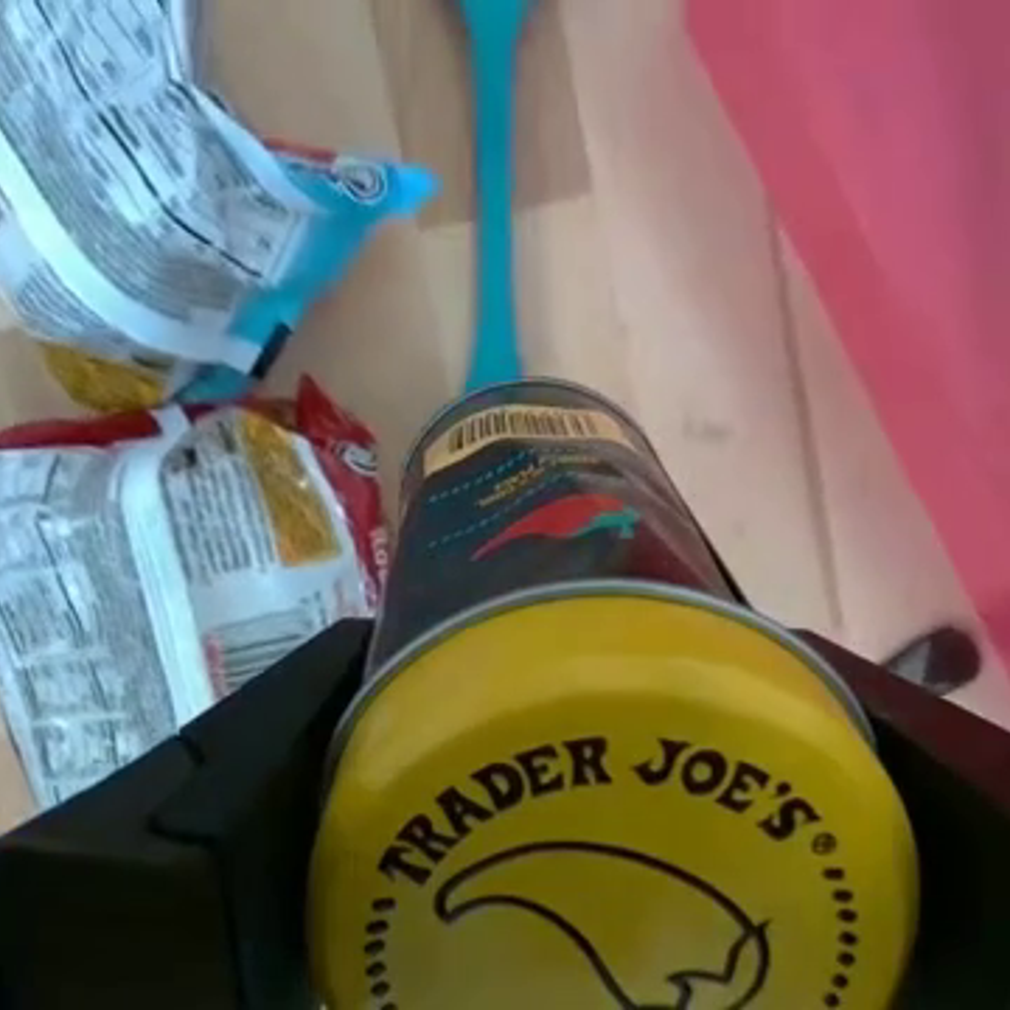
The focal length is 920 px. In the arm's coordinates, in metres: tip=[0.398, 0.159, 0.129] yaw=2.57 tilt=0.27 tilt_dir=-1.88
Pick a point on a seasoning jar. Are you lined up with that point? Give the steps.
Seasoning jar: at (559, 705)
Going straight down, the gripper lands at: (578, 666)
Offset right in the picture: about -0.002 m
Offset up in the picture: about 0.010 m (measured in the arm's xy plane; from this camera angle, the point appears below the landing spot)
Picture right, in the arm's axes = (cos(yaw), sin(yaw)) = (cos(2.57), sin(2.57)) = (-0.841, 0.541)
Picture up, in the arm's axes = (-sin(yaw), cos(yaw)) = (-0.541, -0.841)
Move = offset right * picture right + offset up * picture up = -0.002 * (-0.841, 0.541) + 0.010 * (-0.541, -0.841) = (-0.004, -0.009) m
Target = tip + move = (0.398, 0.159) + (-0.004, -0.009) = (0.394, 0.150) m
Distance to move = sqrt((-0.004)^2 + (-0.009)^2) = 0.010 m
Lined up (within 0.02 m)? 0.010 < 0.02, so yes
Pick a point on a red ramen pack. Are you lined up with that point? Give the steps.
Red ramen pack: at (155, 573)
Going straight down, the gripper lands at: (578, 666)
Offset right in the picture: about -0.092 m
Offset up in the picture: about -0.005 m (measured in the arm's xy plane; from this camera angle, the point appears above the landing spot)
Picture right, in the arm's axes = (cos(yaw), sin(yaw)) = (cos(2.57), sin(2.57)) = (-0.841, 0.541)
Picture up, in the arm's axes = (-sin(yaw), cos(yaw)) = (-0.541, -0.841)
Move = offset right * picture right + offset up * picture up = -0.092 * (-0.841, 0.541) + (-0.005) * (-0.541, -0.841) = (0.080, -0.046) m
Target = tip + move = (0.398, 0.159) + (0.080, -0.046) = (0.478, 0.113) m
Distance to move = sqrt(0.080^2 + (-0.046)^2) = 0.092 m
Lined up (within 0.02 m)? 0.092 >= 0.02, so no
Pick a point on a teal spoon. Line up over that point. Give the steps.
Teal spoon: at (495, 197)
Going straight down, the gripper lands at: (578, 666)
Offset right in the picture: about -0.019 m
Offset up in the picture: about 0.084 m
Picture right, in the arm's axes = (cos(yaw), sin(yaw)) = (cos(2.57), sin(2.57)) = (-0.841, 0.541)
Picture up, in the arm's axes = (-sin(yaw), cos(yaw)) = (-0.541, -0.841)
Move = offset right * picture right + offset up * picture up = -0.019 * (-0.841, 0.541) + 0.084 * (-0.541, -0.841) = (-0.029, -0.081) m
Target = tip + move = (0.398, 0.159) + (-0.029, -0.081) = (0.369, 0.078) m
Distance to move = sqrt((-0.029)^2 + (-0.081)^2) = 0.086 m
Lined up before moving (within 0.02 m)? 0.086 >= 0.02, so no
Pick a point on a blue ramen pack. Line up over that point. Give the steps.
Blue ramen pack: at (54, 141)
Going straight down, the gripper lands at: (578, 666)
Offset right in the picture: about -0.101 m
Offset up in the picture: about 0.083 m
Picture right, in the arm's axes = (cos(yaw), sin(yaw)) = (cos(2.57), sin(2.57)) = (-0.841, 0.541)
Picture up, in the arm's axes = (-sin(yaw), cos(yaw)) = (-0.541, -0.841)
Move = offset right * picture right + offset up * picture up = -0.101 * (-0.841, 0.541) + 0.083 * (-0.541, -0.841) = (0.040, -0.124) m
Target = tip + move = (0.398, 0.159) + (0.040, -0.124) = (0.438, 0.035) m
Distance to move = sqrt(0.040^2 + (-0.124)^2) = 0.130 m
Lined up before moving (within 0.02 m)? 0.130 >= 0.02, so no
